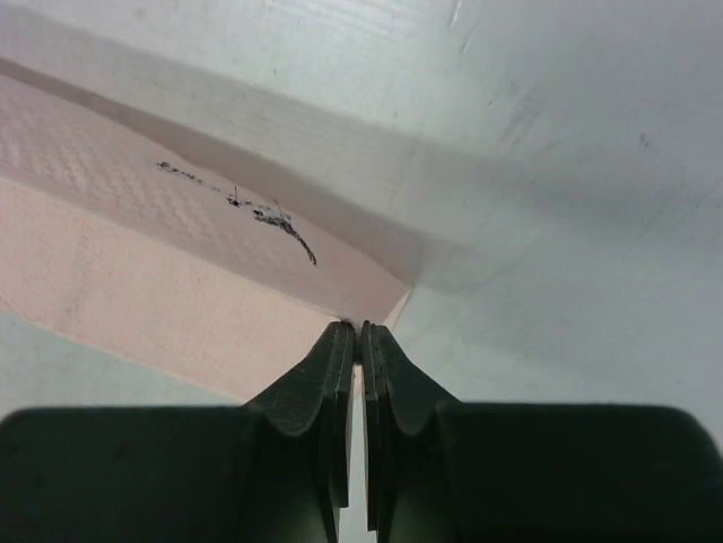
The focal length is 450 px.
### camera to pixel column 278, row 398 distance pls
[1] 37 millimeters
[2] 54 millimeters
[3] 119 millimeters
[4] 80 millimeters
4

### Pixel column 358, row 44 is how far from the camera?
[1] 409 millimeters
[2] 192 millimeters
2

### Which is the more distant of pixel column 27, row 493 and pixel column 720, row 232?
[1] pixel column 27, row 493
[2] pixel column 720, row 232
2

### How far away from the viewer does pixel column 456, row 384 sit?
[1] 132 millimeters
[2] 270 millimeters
2

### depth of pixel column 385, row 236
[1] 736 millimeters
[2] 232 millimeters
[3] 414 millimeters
2

